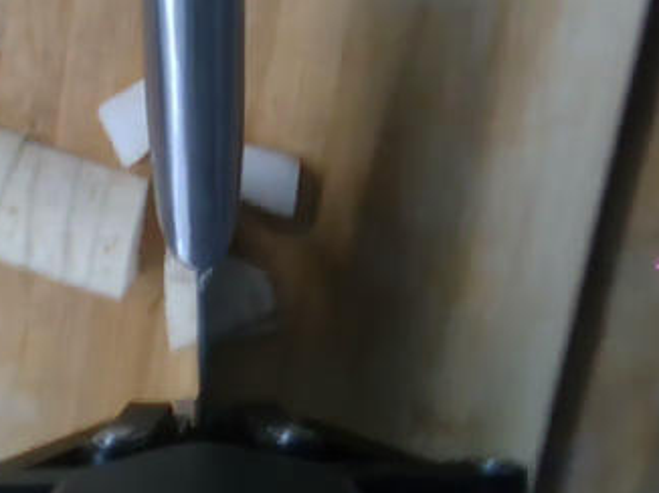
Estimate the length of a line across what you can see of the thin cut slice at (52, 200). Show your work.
Real size ≈ 3.4 cm
Endpoints: (41, 273), (60, 155)
Size in pixels = √((60 - 41)² + (273 - 155)²) = 120 px
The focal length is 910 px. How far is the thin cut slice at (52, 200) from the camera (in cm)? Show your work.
Depth = focal length × real size / size in pixels = 910 × 3.4 / 120 = 25.8 cm
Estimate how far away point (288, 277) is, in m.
0.270
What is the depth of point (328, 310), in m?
0.269
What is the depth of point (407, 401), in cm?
27.0
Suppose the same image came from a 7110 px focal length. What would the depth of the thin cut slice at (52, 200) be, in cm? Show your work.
Depth = focal length × real size / size in pixels = 7110 × 3.4 / 120 = 201.4 cm
